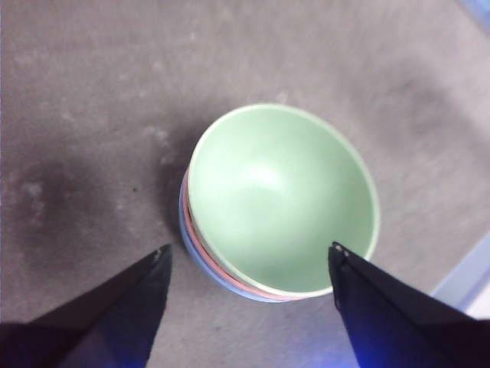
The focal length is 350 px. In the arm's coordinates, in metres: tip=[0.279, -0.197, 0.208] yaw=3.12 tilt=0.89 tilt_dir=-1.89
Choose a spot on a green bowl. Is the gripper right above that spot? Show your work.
Green bowl: at (281, 187)
Where the gripper would land: (173, 316)
Gap right in the picture ≈ 0.089 m
Gap up in the picture ≈ 0.120 m
Picture right, in the arm's axes = (cos(yaw), sin(yaw)) = (cos(3.12), sin(3.12)) = (-1.000, 0.022)
Picture up, in the arm's axes = (-sin(yaw), cos(yaw)) = (-0.022, -1.000)
Move = gap right × picture right + gap up × picture up = 0.089 × (-1.000, 0.022) + 0.120 × (-0.022, -1.000) = (-0.092, -0.118) m
Goal = tip + move = (0.279, -0.197) + (-0.092, -0.118) = (0.187, -0.315) m
Length of the move = √((-0.092)² + (-0.118)²) = 0.150 m
Lined up (within 0.02 m)? 0.150 ≥ 0.02, so no
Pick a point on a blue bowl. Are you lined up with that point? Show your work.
Blue bowl: at (187, 241)
Where the gripper would land: (173, 316)
Gap right in the picture ≈ -0.004 m
Gap up in the picture ≈ 0.045 m
Picture right, in the arm's axes = (cos(yaw), sin(yaw)) = (cos(3.12), sin(3.12)) = (-1.000, 0.022)
Picture up, in the arm's axes = (-sin(yaw), cos(yaw)) = (-0.022, -1.000)
Move = gap right × picture right + gap up × picture up = -0.004 × (-1.000, 0.022) + 0.045 × (-0.022, -1.000) = (0.003, -0.045) m
Goal = tip + move = (0.279, -0.197) + (0.003, -0.045) = (0.282, -0.242) m
Length of the move = √(0.003² + (-0.045)²) = 0.045 m
Lined up (within 0.02 m)? 0.045 ≥ 0.02, so no
